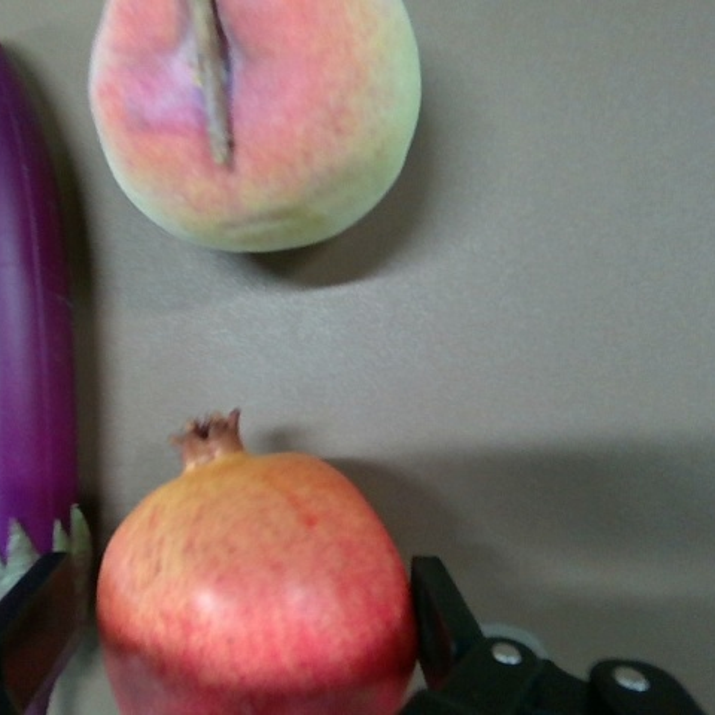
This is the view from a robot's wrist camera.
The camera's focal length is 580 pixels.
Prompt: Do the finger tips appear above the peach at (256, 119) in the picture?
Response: no

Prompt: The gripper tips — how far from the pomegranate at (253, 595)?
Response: ~1.9 inches

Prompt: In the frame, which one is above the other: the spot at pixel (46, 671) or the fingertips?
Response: the fingertips

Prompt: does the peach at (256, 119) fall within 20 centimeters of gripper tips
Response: yes

